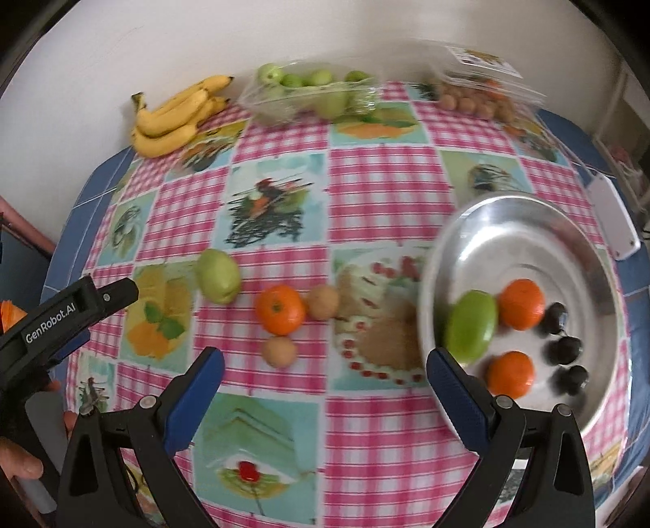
Check: the point at column 233, row 332 nearer than 10 centimeters to camera? Return a boolean.
Answer:
false
Please verify whether the lens is less than 14 centimeters from the green guava at pixel column 218, row 276. Return a boolean.
Answer:
false
What's the difference between how far the table at pixel column 366, row 195 is and how far the green fruit at pixel column 471, row 325 is from the camera? Report lengths in cm.
Answer:
8.5 centimeters
depth from camera for the point at column 247, row 319
Report lengths in cm.
Answer:
20.5 centimeters
